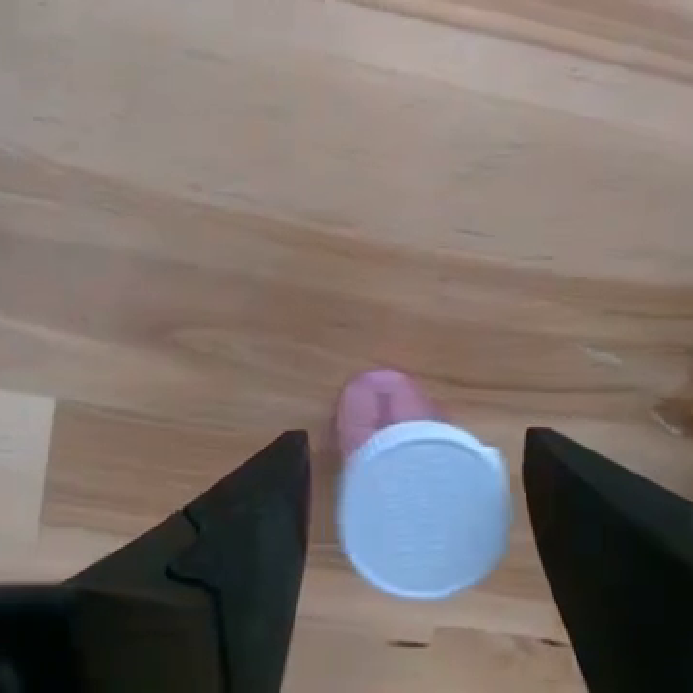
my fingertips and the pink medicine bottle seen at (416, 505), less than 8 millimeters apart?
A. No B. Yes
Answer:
A
